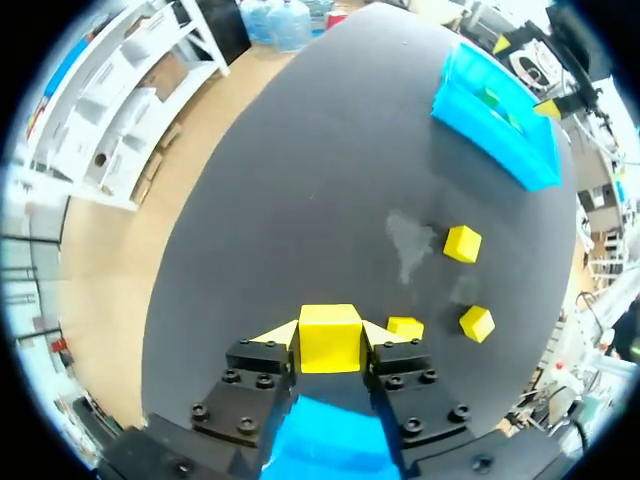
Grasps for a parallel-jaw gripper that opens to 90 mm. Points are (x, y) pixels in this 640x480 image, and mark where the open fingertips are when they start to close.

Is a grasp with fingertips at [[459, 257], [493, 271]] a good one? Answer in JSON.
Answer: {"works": false, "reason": "finger_hits_object"}

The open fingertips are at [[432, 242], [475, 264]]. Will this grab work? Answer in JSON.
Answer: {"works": true}

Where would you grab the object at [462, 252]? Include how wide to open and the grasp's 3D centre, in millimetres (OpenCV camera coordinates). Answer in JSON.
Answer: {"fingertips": [[444, 268], [468, 221]], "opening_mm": 67, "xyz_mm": [147, 0, 211]}

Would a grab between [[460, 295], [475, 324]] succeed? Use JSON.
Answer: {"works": false, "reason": "finger_hits_object"}

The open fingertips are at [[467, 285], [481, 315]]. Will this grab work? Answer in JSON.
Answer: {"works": false, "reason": "finger_hits_object"}

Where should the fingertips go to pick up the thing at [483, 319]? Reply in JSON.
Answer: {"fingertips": [[452, 345], [491, 302]]}

